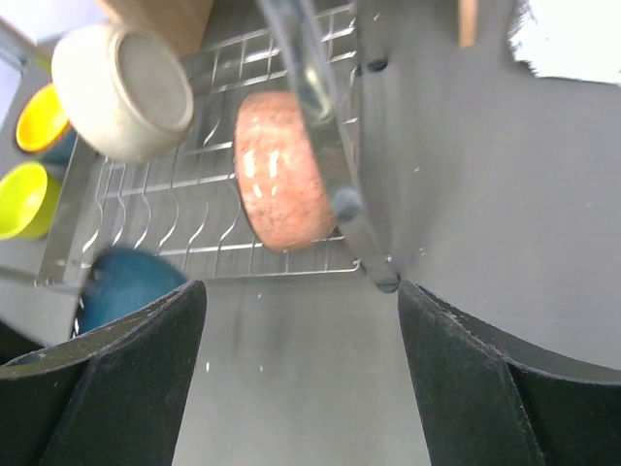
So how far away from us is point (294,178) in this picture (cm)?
The camera is 25.0 centimeters from point (294,178).

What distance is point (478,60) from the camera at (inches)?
The depth is 15.7 inches.

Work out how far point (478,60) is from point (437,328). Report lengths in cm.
I get 38.9 centimeters.

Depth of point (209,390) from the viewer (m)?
0.379 meters from the camera.

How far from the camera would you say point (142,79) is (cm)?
Roughly 37.3 centimeters from the viewpoint.

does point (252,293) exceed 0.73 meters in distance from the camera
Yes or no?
No

